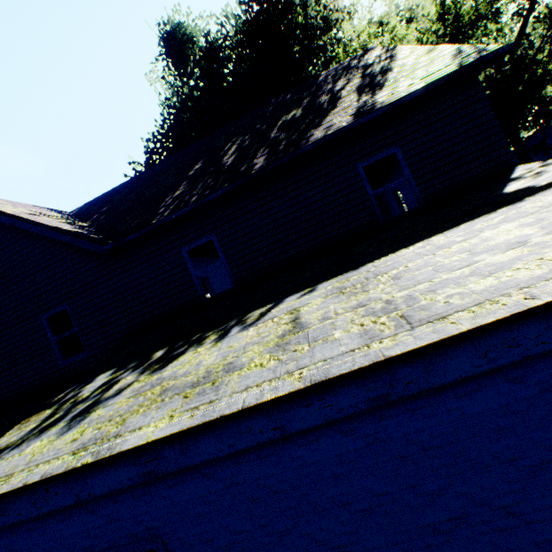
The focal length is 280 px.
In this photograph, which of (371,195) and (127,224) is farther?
(127,224)

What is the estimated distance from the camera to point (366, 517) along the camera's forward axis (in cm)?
228

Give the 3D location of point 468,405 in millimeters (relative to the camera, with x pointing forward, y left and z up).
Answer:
(2120, -1423, -956)

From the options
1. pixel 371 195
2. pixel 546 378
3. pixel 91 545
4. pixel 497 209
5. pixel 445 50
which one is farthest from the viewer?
pixel 445 50

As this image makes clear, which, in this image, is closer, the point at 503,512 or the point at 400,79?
the point at 503,512

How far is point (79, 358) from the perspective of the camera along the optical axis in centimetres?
841

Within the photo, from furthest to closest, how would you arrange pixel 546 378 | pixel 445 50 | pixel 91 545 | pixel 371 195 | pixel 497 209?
pixel 445 50
pixel 371 195
pixel 497 209
pixel 91 545
pixel 546 378

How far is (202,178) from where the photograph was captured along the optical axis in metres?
8.48

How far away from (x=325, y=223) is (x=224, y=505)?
5928 millimetres

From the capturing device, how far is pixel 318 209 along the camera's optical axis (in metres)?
7.11

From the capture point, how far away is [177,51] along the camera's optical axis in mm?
21529

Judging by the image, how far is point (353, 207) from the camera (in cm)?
697

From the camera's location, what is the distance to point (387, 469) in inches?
88.1

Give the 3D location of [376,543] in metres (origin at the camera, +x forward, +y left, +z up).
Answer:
(2.28, -0.80, -2.14)

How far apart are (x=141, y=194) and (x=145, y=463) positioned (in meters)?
9.84

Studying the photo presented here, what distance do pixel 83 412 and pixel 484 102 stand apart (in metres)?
9.59

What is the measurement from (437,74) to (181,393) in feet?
26.9

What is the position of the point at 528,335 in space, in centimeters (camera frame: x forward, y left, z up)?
(198, -174, -41)

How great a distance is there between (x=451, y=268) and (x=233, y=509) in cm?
307

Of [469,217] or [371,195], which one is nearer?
[469,217]

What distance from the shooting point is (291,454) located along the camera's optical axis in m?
2.35

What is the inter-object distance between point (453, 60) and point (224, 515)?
9438 millimetres

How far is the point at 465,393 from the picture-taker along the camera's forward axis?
2118 millimetres
